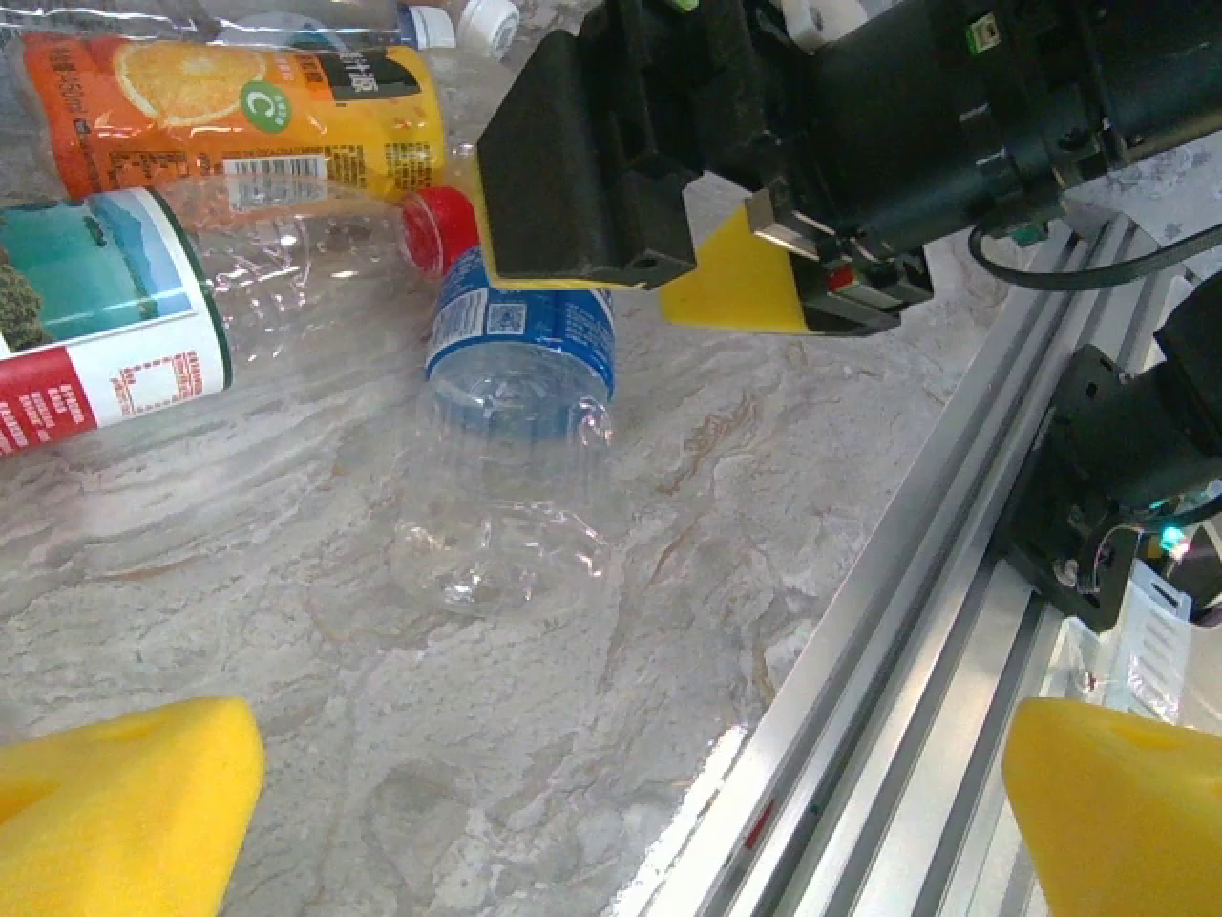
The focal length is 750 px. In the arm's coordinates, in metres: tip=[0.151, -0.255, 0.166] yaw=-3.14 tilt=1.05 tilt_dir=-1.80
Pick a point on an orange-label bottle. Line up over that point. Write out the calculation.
Orange-label bottle: pixel (142, 113)
Going straight down, the gripper lands at: (435, 846)
Offset right in the image ≈ -0.125 m
Offset up in the image ≈ 0.188 m
Image right, in the arm's axes = (cos(yaw), sin(yaw)) = (cos(-3.14), sin(-3.14)) = (-1.000, -0.002)
Image up, in the arm's axes = (-sin(yaw), cos(yaw)) = (0.002, -1.000)
Move = offset right × image right + offset up × image up = -0.125 × (-1.000, -0.002) + 0.188 × (0.002, -1.000) = (0.125, -0.188) m
Goal = tip + move = (0.151, -0.255) + (0.125, -0.188) = (0.276, -0.443) m
Length of the move = √(0.125² + (-0.188)²) = 0.226 m
Lined up to begin with (within 0.02 m)? 0.226 ≥ 0.02, so no
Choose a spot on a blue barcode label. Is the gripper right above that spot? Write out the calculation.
Blue barcode label: pixel (569, 323)
Going straight down, the gripper lands at: (435, 846)
Offset right in the image ≈ 0.012 m
Offset up in the image ≈ 0.146 m
Image right, in the arm's axes = (cos(yaw), sin(yaw)) = (cos(-3.14), sin(-3.14)) = (-1.000, -0.002)
Image up, in the arm's axes = (-sin(yaw), cos(yaw)) = (0.002, -1.000)
Move = offset right × image right + offset up × image up = 0.012 × (-1.000, -0.002) + 0.146 × (0.002, -1.000) = (-0.012, -0.146) m
Goal = tip + move = (0.151, -0.255) + (-0.012, -0.146) = (0.139, -0.401) m
Length of the move = √((-0.012)² + (-0.146)²) = 0.146 m
Lined up (within 0.02 m)? 0.146 ≥ 0.02, so no
